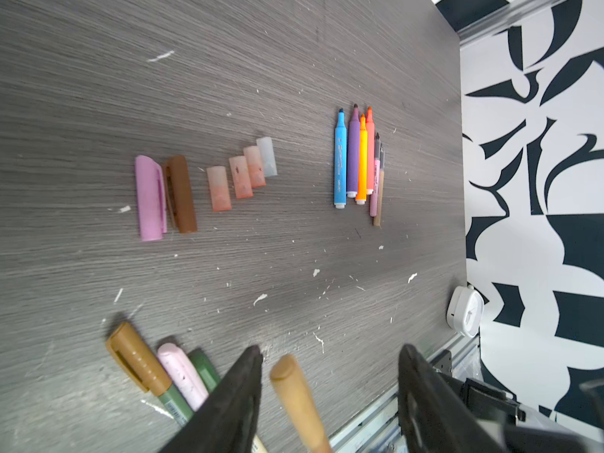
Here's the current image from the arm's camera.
The camera depth at the spot at (330, 15) is 33 cm.
The actual distance between the spot at (108, 169) and the spot at (330, 15) is close to 32 cm.
The distance between the lens and the spot at (383, 294) is 40 cm.
